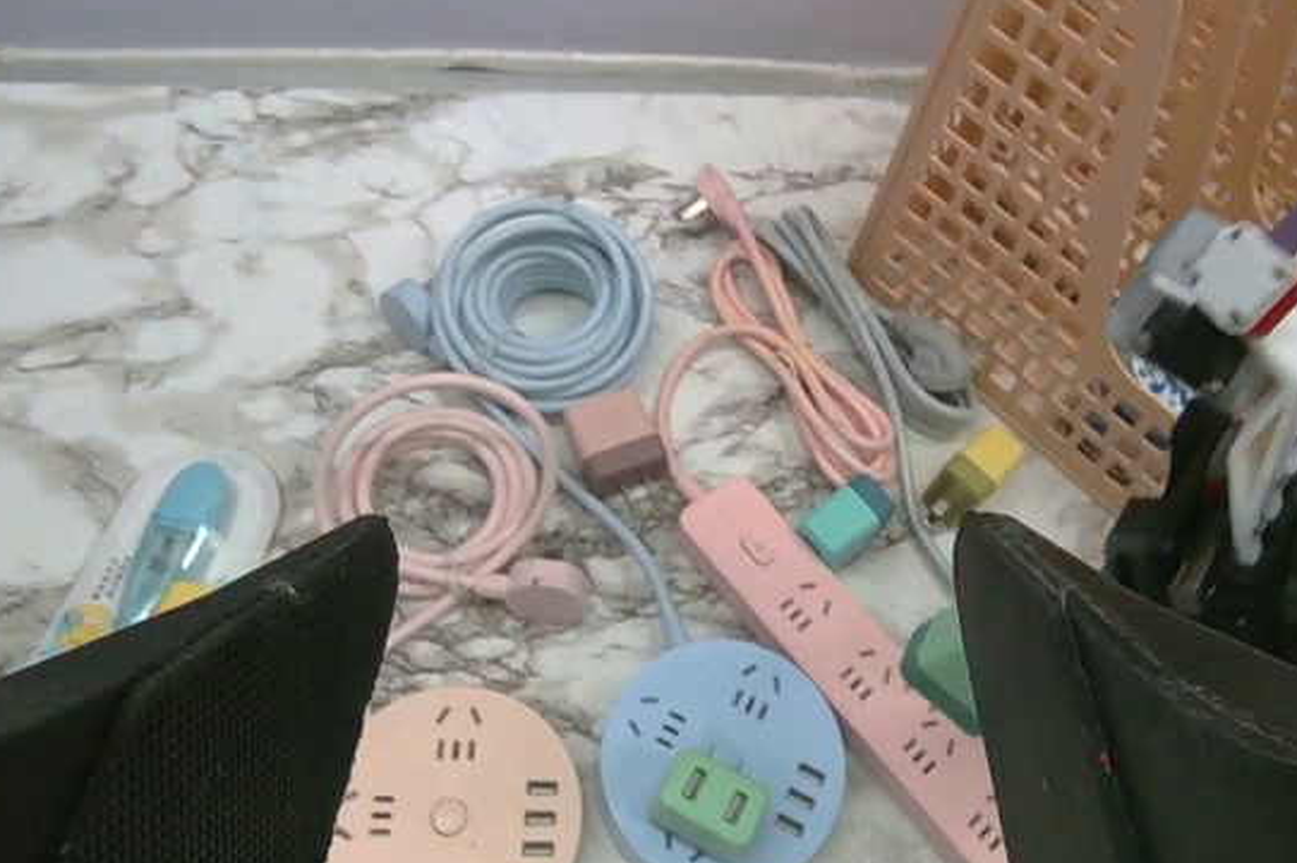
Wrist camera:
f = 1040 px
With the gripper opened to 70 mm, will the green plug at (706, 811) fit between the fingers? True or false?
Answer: True
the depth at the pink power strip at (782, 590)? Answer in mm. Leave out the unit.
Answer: 497
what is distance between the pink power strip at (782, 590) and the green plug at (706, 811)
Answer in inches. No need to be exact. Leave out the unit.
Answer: 5
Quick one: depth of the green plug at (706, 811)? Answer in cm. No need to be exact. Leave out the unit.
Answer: 40
